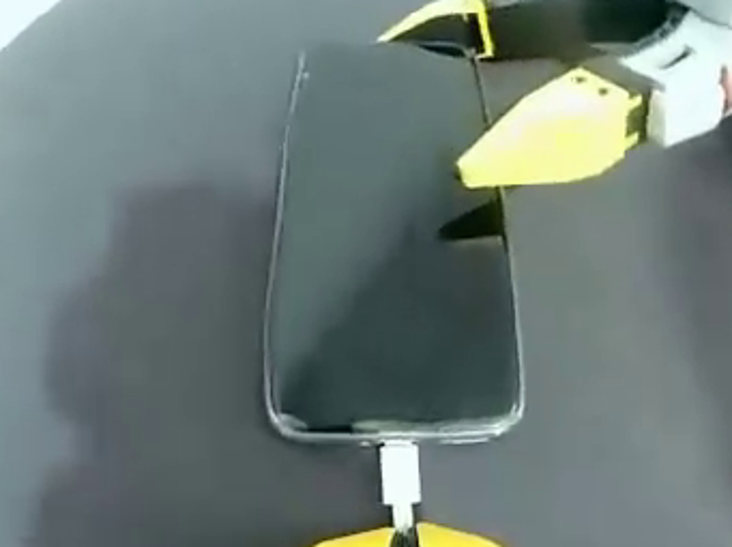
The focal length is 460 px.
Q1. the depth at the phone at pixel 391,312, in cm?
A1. Approximately 13.8 centimetres.

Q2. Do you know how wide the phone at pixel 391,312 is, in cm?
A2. I'd say 7.6 centimetres.

